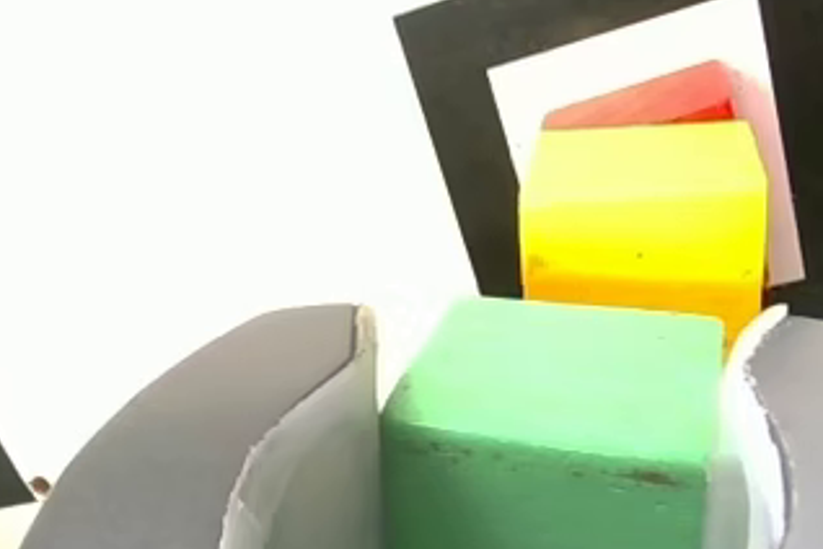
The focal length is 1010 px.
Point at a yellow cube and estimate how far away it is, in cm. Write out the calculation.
Pixel: (635, 216)
Edge pixels: (521, 234), (764, 234)
Span in pixels = 764 - 521 = 243 px
True span ≈ 4.0 cm
Depth = focal length * true span / span in pixels = 1010 * 4.0 / 243 = 16.6 cm
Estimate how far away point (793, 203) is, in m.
0.24
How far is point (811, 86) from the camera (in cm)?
22.6
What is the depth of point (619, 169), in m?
0.18
